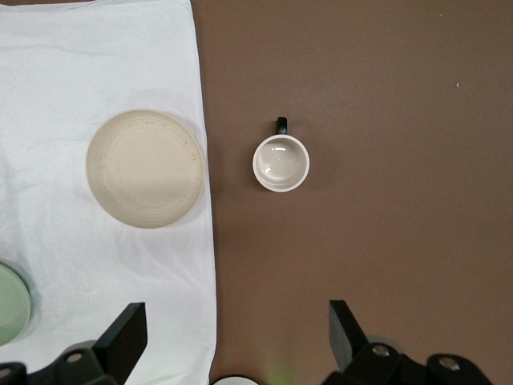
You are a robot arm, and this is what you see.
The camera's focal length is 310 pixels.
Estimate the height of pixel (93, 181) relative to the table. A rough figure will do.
~25 mm.
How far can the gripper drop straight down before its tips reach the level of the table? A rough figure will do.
~459 mm.
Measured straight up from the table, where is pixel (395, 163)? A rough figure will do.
~0 mm.
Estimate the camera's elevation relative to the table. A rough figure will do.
~609 mm.
